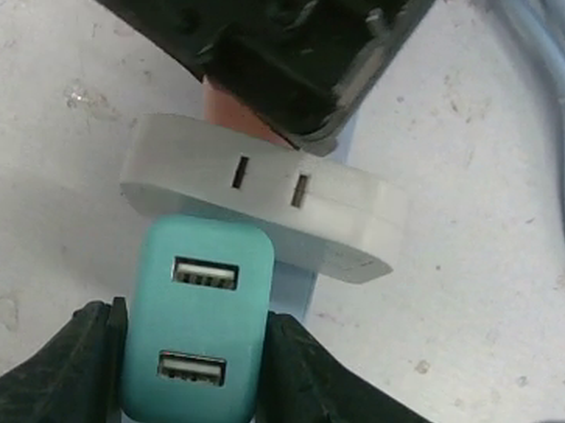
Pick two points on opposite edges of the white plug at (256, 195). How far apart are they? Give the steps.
Real size ≈ 6.4 cm
Opposite edges: (124, 154), (403, 242)
Size in the image = √((403 − 124)² + (242 − 154)²) = 293 px
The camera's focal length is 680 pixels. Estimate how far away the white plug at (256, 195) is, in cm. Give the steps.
Distance from the camera = focal length × real size ÷ size in the image = 680 × 6.4 ÷ 293 = 14.9 cm
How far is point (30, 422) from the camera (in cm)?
8.4
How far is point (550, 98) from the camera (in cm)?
28.6
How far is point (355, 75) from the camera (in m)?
0.087
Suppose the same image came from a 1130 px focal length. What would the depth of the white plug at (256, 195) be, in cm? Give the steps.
Distance from the camera = focal length × real size ÷ size in the image = 1130 × 6.4 ÷ 293 = 24.7 cm
